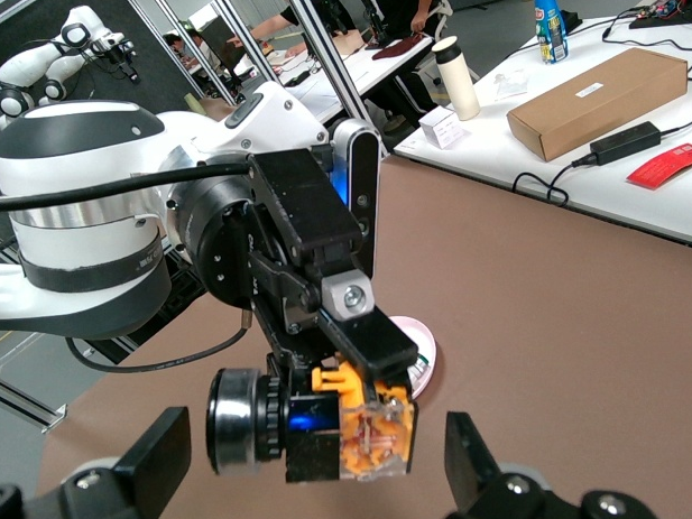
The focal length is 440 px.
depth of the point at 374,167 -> Approx. 9.1 in
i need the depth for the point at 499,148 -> Approx. 40.3 in
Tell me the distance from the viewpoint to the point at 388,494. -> Approx. 22.4 in
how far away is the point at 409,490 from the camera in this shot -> Approx. 22.1 in
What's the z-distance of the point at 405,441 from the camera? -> Approx. 6.8 in
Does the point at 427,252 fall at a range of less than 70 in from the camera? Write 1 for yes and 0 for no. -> 1
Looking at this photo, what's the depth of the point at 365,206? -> Approx. 9.4 in
